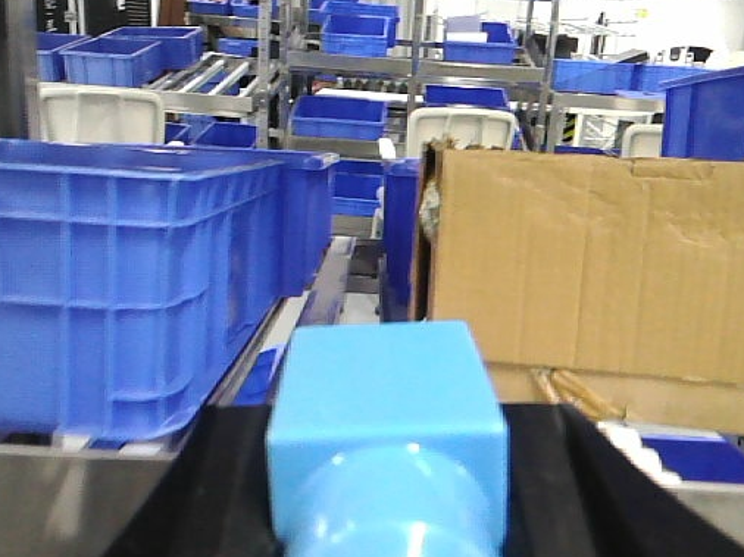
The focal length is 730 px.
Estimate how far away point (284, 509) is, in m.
0.089
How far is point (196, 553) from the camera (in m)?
0.080
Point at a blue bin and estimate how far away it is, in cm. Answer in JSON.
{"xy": [105, 275], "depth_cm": 41.8}
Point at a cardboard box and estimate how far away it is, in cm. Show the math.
Pixel: (663, 275)
Edge pixels: (629, 417), (639, 160)
Size in the image = sqrt((639 - 629)^2 + (417 - 160)^2) = 257 px
Real size ≈ 18.4 cm
Distance from the camera = focal length * real size / size in the image = 730 * 18.4 / 257 = 52.3 cm
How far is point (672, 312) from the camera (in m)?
0.505
